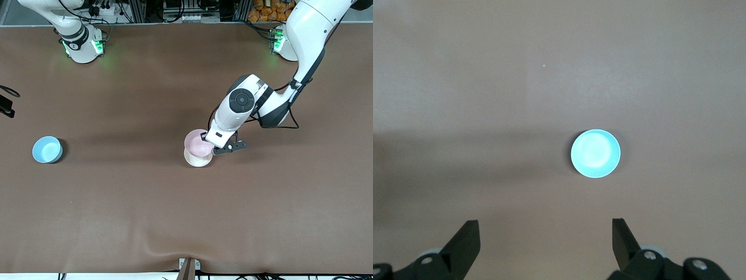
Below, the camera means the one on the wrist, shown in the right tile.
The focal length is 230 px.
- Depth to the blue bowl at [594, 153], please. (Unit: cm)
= 57.9
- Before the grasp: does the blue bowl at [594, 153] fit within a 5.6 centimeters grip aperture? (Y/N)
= N.
